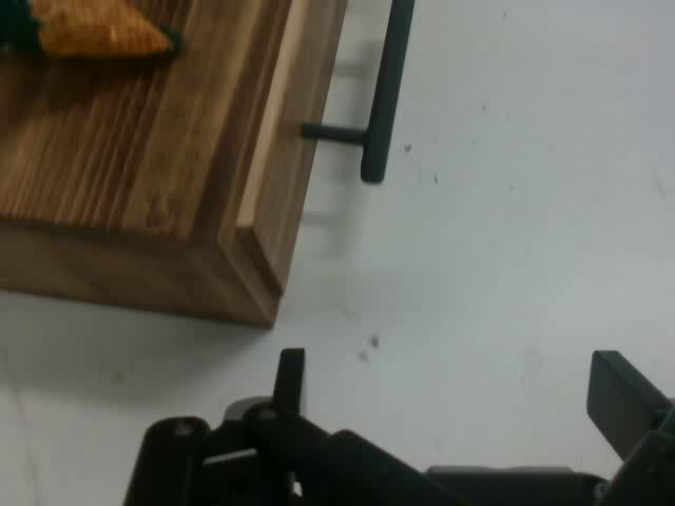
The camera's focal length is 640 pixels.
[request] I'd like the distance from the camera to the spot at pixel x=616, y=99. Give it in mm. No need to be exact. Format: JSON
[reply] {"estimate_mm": 463}
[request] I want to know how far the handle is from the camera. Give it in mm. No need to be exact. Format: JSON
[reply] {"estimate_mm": 400}
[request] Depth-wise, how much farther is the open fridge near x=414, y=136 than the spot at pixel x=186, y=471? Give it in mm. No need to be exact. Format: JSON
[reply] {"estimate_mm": null}
